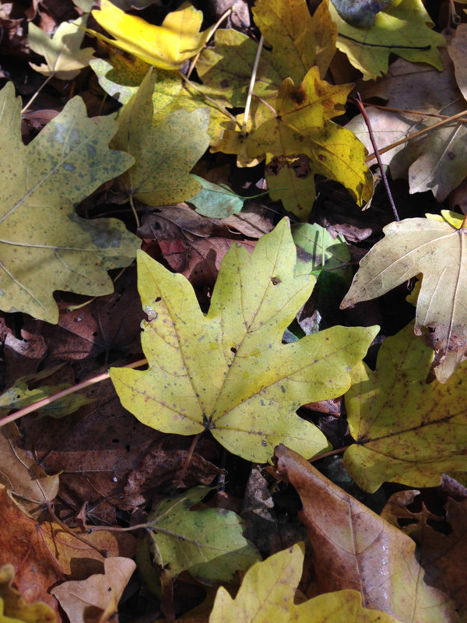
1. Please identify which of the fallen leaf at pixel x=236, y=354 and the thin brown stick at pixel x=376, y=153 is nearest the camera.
the fallen leaf
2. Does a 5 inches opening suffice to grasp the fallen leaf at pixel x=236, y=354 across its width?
yes
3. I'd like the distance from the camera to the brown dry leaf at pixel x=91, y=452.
approximately 7.6 inches
